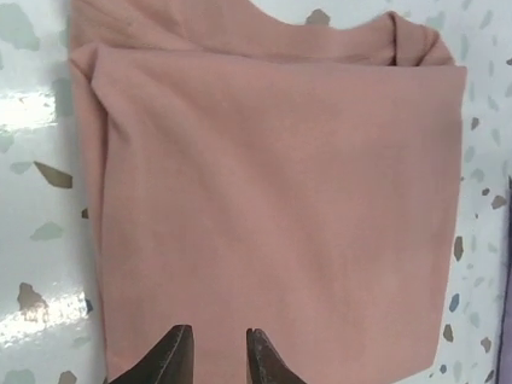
Query: How far is the pink cloth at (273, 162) laterally from where the fingertips are?
Result: 24 millimeters right
Query: How far should the end effector advance along its axis to be level with the pink cloth?
Result: 116 millimeters
